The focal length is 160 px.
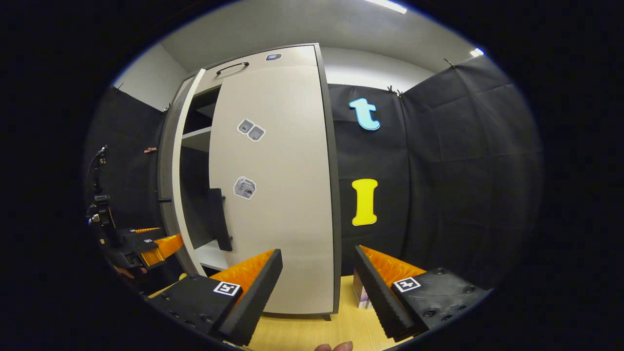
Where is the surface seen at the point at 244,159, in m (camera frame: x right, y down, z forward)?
(-0.130, -0.044, 0.275)

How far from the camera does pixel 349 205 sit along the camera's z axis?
34.74 inches

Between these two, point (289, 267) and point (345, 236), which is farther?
point (345, 236)

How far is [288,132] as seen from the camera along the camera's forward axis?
0.280 meters

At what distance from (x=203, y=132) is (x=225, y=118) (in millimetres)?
144

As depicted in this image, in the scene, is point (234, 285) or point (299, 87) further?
point (299, 87)

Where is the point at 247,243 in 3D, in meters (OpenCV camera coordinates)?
(-0.133, 0.148, 0.272)

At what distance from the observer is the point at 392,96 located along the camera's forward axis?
3.098ft

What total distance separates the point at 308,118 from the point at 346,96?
880 mm

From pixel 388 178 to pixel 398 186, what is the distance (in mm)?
88

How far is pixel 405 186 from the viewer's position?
877 mm

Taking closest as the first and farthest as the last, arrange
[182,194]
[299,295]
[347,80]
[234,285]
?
1. [234,285]
2. [299,295]
3. [182,194]
4. [347,80]

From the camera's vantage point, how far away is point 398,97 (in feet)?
3.087

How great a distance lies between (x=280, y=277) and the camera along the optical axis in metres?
0.274

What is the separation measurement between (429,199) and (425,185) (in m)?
0.096

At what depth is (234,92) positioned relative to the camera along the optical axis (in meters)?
0.280

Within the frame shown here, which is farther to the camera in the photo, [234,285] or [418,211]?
[418,211]

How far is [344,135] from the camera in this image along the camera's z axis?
2.945ft

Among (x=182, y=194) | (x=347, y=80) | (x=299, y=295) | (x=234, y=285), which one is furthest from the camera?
(x=347, y=80)

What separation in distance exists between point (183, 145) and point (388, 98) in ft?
4.269

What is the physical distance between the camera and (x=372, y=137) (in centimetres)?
89.6

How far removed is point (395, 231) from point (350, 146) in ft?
2.268

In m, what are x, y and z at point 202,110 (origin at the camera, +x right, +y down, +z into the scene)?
(-0.441, -0.311, 0.446)
